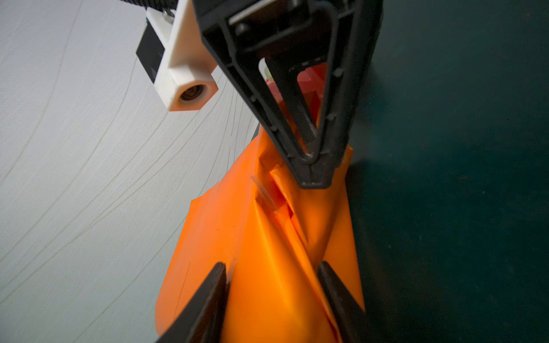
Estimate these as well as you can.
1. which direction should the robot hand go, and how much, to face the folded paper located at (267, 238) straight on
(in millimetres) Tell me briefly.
The move is 2 mm to the left and 34 mm up.
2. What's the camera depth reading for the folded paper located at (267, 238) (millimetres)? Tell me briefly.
Around 71 mm.
